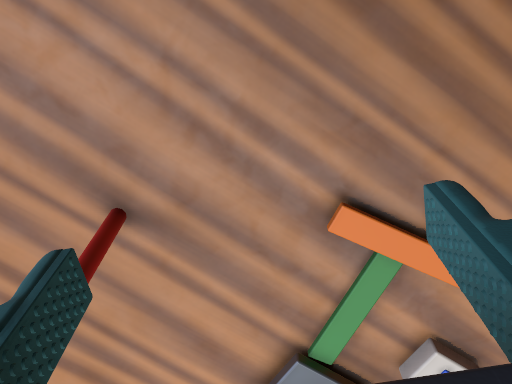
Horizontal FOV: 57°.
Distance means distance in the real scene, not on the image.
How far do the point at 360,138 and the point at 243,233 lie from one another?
0.14 metres

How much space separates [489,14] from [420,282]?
0.796ft

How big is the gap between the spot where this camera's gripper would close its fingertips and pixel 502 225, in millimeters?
73

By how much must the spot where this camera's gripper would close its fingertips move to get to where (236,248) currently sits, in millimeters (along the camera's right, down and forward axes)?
(-16, 36, 290)

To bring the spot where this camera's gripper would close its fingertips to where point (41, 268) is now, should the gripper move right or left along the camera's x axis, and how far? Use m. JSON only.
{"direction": "left", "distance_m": 0.062}

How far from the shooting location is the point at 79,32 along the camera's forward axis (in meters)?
0.37

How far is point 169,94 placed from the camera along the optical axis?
386 mm

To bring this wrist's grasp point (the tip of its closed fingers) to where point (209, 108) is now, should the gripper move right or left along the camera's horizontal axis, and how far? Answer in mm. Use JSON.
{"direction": "left", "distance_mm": 36}

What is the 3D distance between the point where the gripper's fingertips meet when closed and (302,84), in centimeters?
25.6

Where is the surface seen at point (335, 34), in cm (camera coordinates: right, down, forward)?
(6.2, -12.2, 36.8)

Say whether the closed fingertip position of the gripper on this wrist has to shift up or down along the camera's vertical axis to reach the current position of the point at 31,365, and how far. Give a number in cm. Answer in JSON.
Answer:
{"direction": "down", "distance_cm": 2.7}

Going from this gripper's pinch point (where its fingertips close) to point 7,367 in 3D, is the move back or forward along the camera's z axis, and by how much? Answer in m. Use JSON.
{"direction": "back", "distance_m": 0.042}

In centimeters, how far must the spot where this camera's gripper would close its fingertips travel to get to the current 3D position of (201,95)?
25.7

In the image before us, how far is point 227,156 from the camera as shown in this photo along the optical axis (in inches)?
16.02

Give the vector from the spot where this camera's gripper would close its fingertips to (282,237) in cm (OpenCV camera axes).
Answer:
(2.7, 2.6, 28.6)

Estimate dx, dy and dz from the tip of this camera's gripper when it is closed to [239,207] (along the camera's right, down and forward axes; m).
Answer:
(-0.013, -0.003, 0.274)

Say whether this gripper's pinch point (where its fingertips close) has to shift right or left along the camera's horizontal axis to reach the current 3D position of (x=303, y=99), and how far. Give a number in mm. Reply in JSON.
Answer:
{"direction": "right", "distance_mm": 41}

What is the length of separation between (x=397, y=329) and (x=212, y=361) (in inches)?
7.59

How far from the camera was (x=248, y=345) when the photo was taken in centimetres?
48.6

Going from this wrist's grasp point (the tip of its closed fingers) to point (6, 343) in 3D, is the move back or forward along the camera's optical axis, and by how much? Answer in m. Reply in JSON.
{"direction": "back", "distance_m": 0.041}
